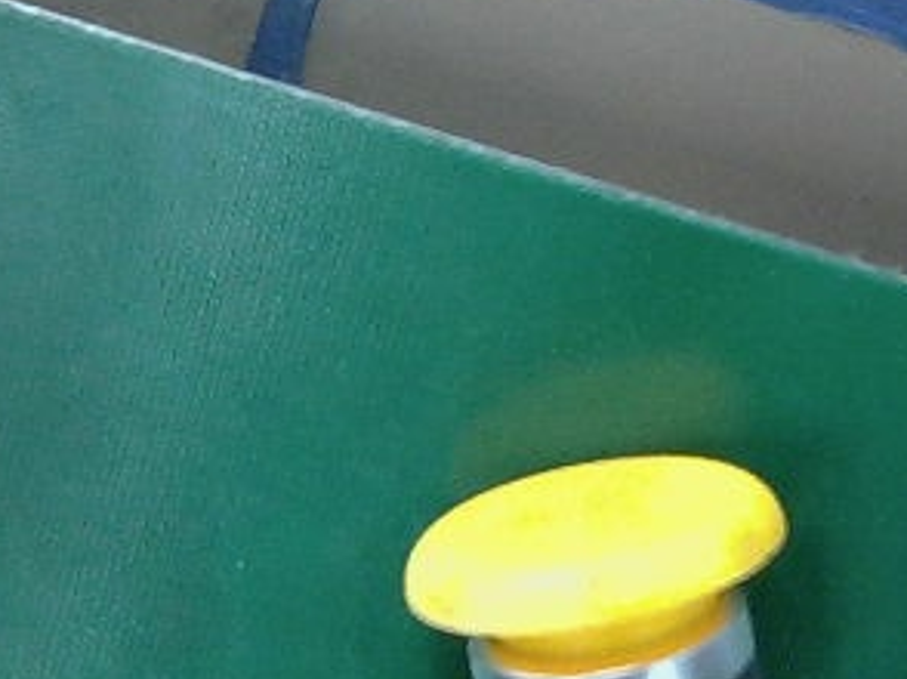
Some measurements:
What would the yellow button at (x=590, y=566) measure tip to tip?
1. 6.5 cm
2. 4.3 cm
2
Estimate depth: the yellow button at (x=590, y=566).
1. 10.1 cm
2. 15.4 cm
2
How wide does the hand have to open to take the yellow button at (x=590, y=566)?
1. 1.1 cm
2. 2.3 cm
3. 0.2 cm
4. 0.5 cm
2
